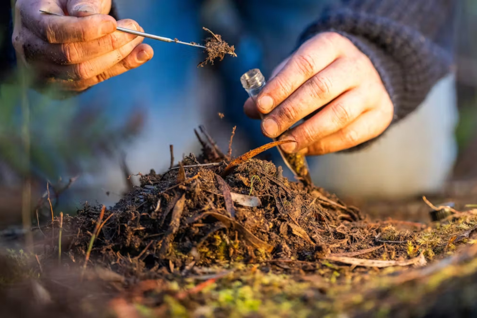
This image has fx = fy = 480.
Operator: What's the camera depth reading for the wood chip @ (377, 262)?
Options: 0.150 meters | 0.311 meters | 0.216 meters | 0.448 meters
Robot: 0.311 meters
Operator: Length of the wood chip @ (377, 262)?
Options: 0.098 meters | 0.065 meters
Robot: 0.065 meters
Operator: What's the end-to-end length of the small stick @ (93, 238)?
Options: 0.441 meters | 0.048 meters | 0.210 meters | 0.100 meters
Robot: 0.048 meters
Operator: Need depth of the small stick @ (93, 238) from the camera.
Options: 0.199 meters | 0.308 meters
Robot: 0.308 meters
